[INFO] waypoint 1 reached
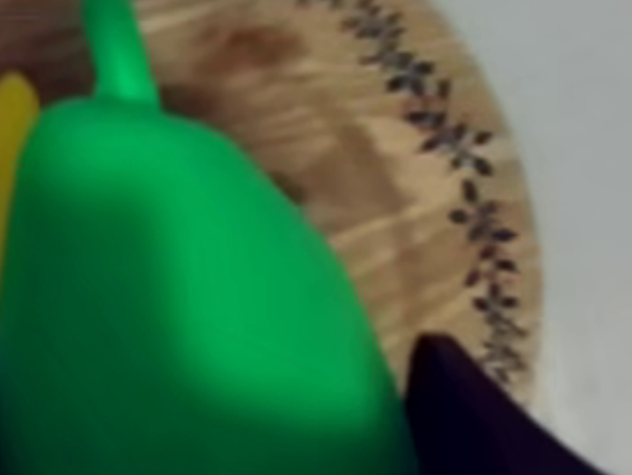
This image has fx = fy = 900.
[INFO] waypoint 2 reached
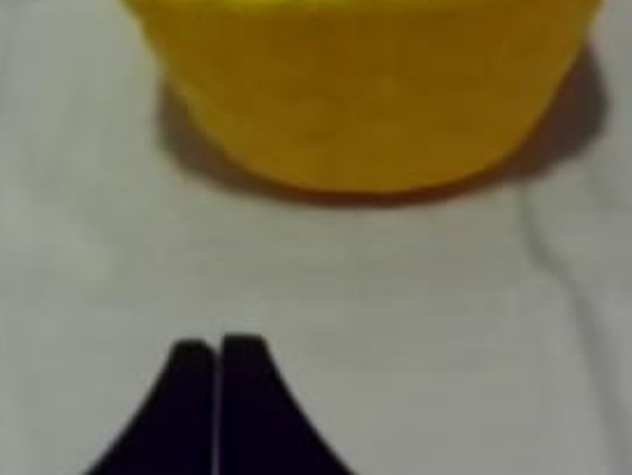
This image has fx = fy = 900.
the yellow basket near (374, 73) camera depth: 27.0 cm.
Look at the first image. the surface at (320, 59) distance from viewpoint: 28.9 cm.
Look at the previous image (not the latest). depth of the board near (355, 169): 29.9 cm.
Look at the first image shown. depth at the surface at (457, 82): 30.3 cm.
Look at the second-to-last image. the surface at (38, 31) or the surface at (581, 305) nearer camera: The surface at (38, 31).
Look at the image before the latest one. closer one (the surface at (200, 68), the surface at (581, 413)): The surface at (200, 68).
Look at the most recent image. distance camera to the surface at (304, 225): 32.7 cm.
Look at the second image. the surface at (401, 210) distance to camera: 32.9 cm.
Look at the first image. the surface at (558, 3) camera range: 32.8 cm.
